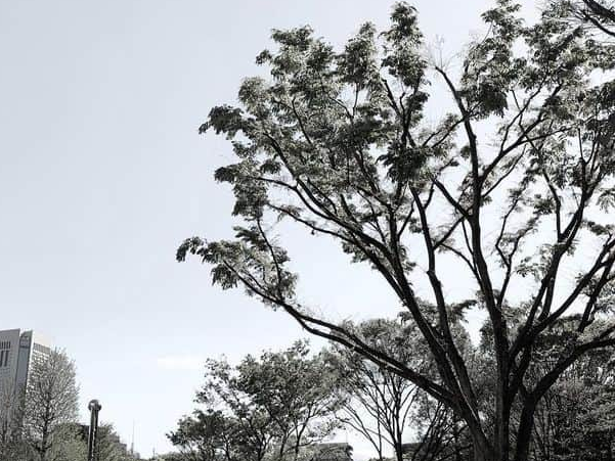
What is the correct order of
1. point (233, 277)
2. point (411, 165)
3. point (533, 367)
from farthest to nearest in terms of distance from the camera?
point (533, 367)
point (233, 277)
point (411, 165)

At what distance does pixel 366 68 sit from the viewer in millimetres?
20432

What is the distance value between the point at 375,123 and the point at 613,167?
712 centimetres

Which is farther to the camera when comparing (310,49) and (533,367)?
(533,367)

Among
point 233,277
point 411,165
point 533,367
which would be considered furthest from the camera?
point 533,367

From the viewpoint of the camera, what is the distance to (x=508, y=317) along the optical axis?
31.6 metres

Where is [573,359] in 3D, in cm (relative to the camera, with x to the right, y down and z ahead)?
(813, 398, 2204)

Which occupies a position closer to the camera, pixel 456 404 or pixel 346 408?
pixel 456 404

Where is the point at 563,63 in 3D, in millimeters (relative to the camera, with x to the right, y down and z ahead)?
(7260, -4754, 20751)

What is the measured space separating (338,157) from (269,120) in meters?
2.40

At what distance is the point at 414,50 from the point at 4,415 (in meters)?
42.0

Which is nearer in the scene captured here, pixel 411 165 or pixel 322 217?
pixel 411 165

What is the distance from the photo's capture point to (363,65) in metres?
20.3

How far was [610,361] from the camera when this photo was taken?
32.0 meters

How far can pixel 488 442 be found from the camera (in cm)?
2239

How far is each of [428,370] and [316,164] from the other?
19.6 m

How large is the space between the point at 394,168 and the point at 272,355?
90.3ft

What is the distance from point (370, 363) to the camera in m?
39.6

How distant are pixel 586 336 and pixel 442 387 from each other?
816 cm

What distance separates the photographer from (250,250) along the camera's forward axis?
22.9 metres

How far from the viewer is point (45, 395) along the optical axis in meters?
45.1

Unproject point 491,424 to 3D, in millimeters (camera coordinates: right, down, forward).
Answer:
(9451, 10078, 36632)

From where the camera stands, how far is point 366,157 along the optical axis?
837 inches
